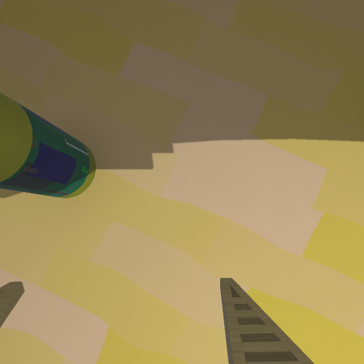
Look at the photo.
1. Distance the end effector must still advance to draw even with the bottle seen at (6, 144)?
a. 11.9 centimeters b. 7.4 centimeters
b
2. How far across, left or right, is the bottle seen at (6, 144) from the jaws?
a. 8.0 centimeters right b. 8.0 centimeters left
b
